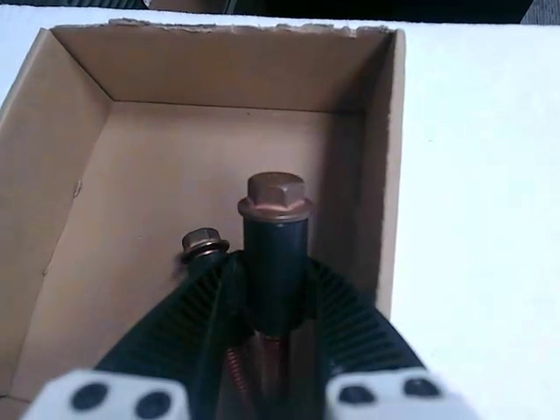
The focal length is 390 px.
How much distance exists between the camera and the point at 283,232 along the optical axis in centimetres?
11.7

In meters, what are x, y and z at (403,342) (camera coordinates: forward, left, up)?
(0.094, -0.027, -0.031)

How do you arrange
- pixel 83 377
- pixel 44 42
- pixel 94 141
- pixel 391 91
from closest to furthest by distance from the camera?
1. pixel 83 377
2. pixel 391 91
3. pixel 44 42
4. pixel 94 141

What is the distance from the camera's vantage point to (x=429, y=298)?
16.3 cm

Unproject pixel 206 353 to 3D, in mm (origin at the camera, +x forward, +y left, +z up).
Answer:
(90, 18, -32)

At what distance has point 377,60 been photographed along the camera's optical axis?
17.2cm

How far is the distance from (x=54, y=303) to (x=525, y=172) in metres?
0.224

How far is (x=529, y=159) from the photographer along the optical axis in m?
0.181

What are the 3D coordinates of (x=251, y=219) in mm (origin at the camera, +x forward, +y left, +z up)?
(118, 11, -3)

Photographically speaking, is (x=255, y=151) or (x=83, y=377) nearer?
(x=83, y=377)

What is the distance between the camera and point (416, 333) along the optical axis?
159 mm

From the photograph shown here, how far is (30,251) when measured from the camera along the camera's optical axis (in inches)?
7.20

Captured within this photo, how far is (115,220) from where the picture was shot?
198 millimetres

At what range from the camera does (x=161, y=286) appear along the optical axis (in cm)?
18.2

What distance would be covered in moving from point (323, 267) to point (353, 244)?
0.052 meters

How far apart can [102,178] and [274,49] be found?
11.1cm

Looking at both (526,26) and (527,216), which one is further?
(526,26)

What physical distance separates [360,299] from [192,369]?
4.9 cm

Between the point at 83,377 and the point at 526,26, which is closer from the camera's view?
the point at 83,377

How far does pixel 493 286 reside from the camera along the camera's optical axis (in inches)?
6.38

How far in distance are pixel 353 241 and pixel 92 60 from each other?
0.523 feet

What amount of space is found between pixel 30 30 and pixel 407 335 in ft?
0.964

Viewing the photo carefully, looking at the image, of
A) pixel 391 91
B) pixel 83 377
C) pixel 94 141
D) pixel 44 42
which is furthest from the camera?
pixel 94 141
